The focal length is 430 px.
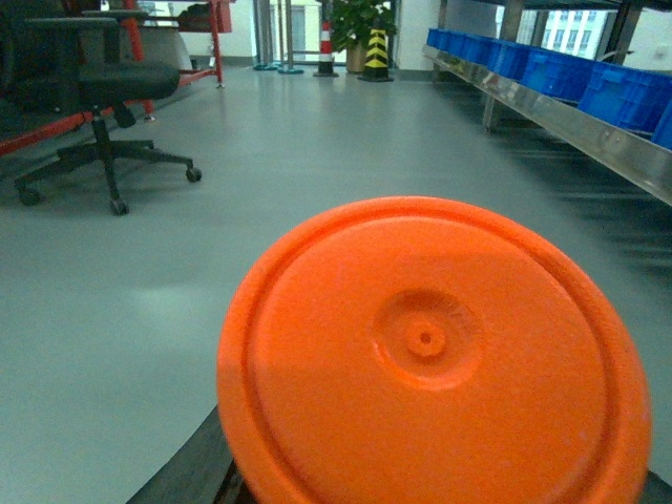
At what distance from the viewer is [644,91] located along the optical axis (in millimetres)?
1157

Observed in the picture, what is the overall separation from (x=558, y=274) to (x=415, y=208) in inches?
0.97

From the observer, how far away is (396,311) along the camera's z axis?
2.68 inches

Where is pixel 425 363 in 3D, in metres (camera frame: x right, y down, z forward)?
(0.013, 0.016, 0.067)

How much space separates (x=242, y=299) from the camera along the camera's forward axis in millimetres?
67

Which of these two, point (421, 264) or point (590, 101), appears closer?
point (421, 264)

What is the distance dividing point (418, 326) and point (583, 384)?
0.026m

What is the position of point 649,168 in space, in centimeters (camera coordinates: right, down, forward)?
(74.7, -22.7, 102.6)

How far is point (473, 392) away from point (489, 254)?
0.86 inches

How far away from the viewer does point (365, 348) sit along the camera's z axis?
68 mm

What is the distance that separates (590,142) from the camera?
1265 mm

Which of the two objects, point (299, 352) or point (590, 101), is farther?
point (590, 101)

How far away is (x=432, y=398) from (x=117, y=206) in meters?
1.621

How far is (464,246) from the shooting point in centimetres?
6.8

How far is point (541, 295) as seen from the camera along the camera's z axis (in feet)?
0.217

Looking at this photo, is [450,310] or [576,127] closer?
[450,310]

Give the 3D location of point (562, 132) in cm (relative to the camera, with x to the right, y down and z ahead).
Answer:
(74.6, -43.9, 143.7)

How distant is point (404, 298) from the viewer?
68 mm

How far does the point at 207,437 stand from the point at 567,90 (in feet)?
6.101

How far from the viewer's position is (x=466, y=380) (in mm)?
67

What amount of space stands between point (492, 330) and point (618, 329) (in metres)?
0.019
